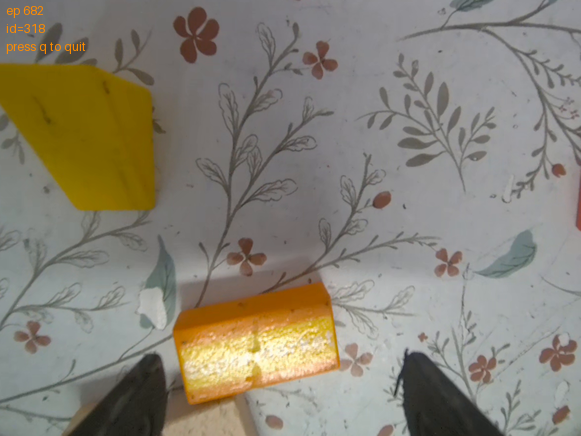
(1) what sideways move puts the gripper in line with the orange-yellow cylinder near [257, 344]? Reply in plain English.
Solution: Compared with the fingertips, the orange-yellow cylinder near [257, 344] sits off to the side by 0.010 m left.
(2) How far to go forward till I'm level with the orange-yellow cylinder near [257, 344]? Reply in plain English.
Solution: The fingertips would draw level with the orange-yellow cylinder near [257, 344] after a forward move of 0.023 m.
